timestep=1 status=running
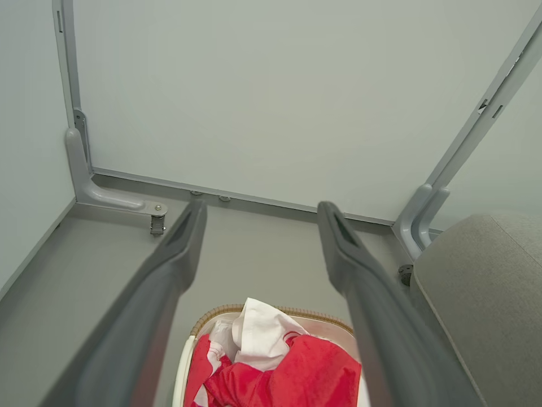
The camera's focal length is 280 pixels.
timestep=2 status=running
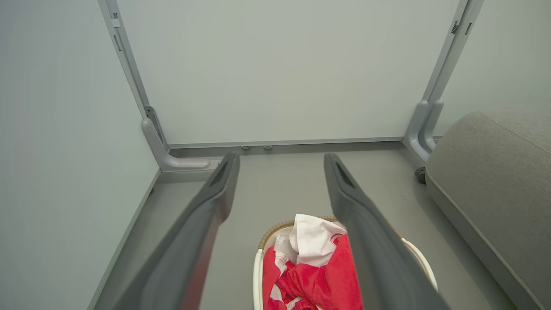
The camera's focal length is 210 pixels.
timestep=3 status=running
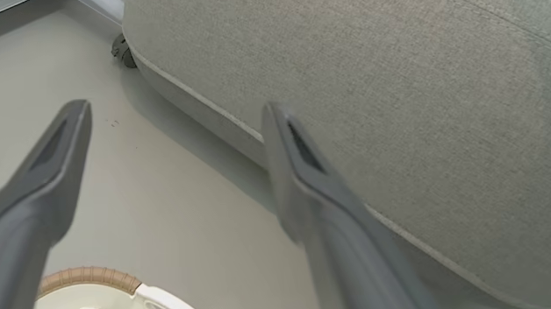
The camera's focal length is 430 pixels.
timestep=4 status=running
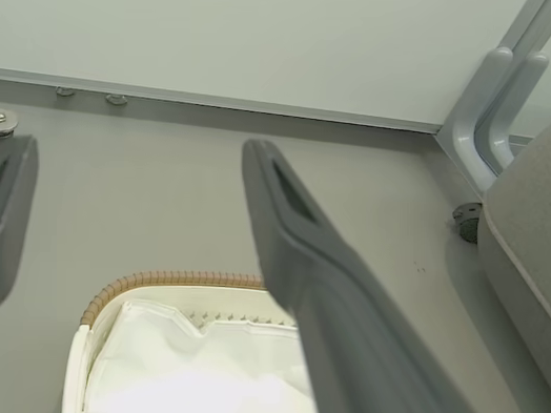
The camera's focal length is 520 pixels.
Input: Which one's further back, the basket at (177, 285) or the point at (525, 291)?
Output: the point at (525, 291)
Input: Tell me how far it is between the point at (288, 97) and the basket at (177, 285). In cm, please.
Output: roughly 49.4 centimetres
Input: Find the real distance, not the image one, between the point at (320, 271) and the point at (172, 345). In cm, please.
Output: roughly 46.3 centimetres
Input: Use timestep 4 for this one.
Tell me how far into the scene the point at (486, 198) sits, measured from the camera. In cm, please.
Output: roughly 79.6 centimetres
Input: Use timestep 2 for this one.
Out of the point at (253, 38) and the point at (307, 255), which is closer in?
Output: the point at (307, 255)
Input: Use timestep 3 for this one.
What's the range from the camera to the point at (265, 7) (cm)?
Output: roughly 40.5 centimetres
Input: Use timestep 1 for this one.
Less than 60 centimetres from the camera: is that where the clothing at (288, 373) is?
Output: yes
